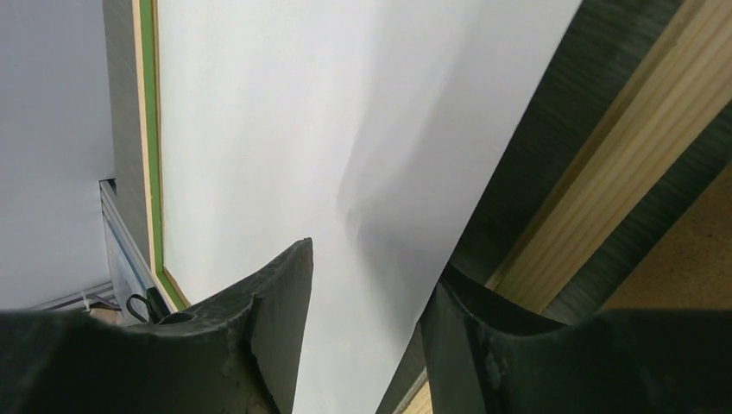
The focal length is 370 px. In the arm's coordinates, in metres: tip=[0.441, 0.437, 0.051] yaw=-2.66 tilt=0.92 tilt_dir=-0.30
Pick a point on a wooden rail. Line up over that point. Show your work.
Wooden rail: pixel (603, 164)
Where the gripper would land: (388, 239)
Offset right in the image ≈ 0.075 m
Offset up in the image ≈ 0.043 m
Image right, in the arm's axes = (cos(yaw), sin(yaw)) = (cos(-2.66), sin(-2.66)) = (-0.886, -0.463)
Image up, in the arm's axes = (-sin(yaw), cos(yaw)) = (0.463, -0.886)
Move = offset right * image right + offset up * image up = 0.075 * (-0.886, -0.463) + 0.043 * (0.463, -0.886) = (-0.047, -0.073) m
New position = tip + move = (0.441, 0.437) + (-0.047, -0.073) = (0.394, 0.364) m
Distance to move = sqrt((-0.047)^2 + (-0.073)^2) = 0.087 m
Lined up to begin with (within 0.02 m)? 0.087 >= 0.02, so no
